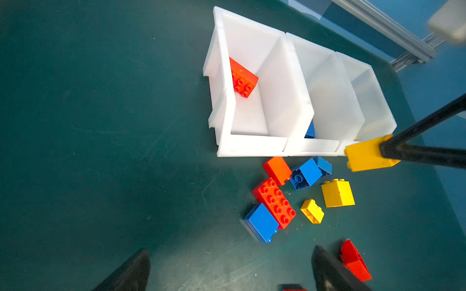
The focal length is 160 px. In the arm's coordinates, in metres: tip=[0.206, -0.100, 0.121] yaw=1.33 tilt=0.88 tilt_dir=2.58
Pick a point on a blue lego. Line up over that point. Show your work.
Blue lego: at (259, 219)
Where the gripper would land: (193, 236)
Offset right in the picture ≈ 0.084 m
Offset up in the picture ≈ 0.017 m
Picture right, in the arm's axes = (cos(yaw), sin(yaw)) = (cos(1.33), sin(1.33)) = (0.238, 0.971)
Picture up, in the arm's axes = (-sin(yaw), cos(yaw)) = (-0.971, 0.238)
Move = offset right · picture right + offset up · picture up = 0.084 · (0.238, 0.971) + 0.017 · (-0.971, 0.238) = (0.003, 0.086) m
Goal = tip + move = (0.206, -0.100) + (0.003, 0.086) = (0.209, -0.014) m
Length of the move = √(0.003² + 0.086²) = 0.086 m
Lined up before the move (within 0.02 m)? 0.086 ≥ 0.02, so no
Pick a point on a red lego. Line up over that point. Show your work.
Red lego: at (267, 193)
Where the gripper would land: (193, 236)
Offset right in the picture ≈ 0.097 m
Offset up in the picture ≈ 0.050 m
Picture right, in the arm's axes = (cos(yaw), sin(yaw)) = (cos(1.33), sin(1.33)) = (0.238, 0.971)
Picture up, in the arm's axes = (-sin(yaw), cos(yaw)) = (-0.971, 0.238)
Move = offset right · picture right + offset up · picture up = 0.097 · (0.238, 0.971) + 0.050 · (-0.971, 0.238) = (-0.025, 0.106) m
Goal = tip + move = (0.206, -0.100) + (-0.025, 0.106) = (0.181, 0.006) m
Length of the move = √((-0.025)² + 0.106²) = 0.109 m
Lined up before the move (within 0.02 m)? 0.109 ≥ 0.02, so no
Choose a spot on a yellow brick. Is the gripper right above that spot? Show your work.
Yellow brick: at (313, 211)
Where the gripper would land: (193, 236)
Offset right in the picture ≈ 0.183 m
Offset up in the picture ≈ 0.028 m
Picture right, in the arm's axes = (cos(yaw), sin(yaw)) = (cos(1.33), sin(1.33)) = (0.238, 0.971)
Picture up, in the arm's axes = (-sin(yaw), cos(yaw)) = (-0.971, 0.238)
Move = offset right · picture right + offset up · picture up = 0.183 · (0.238, 0.971) + 0.028 · (-0.971, 0.238) = (0.016, 0.184) m
Goal = tip + move = (0.206, -0.100) + (0.016, 0.184) = (0.222, 0.084) m
Length of the move = √(0.016² + 0.184²) = 0.185 m
Lined up (within 0.02 m)? 0.185 ≥ 0.02, so no
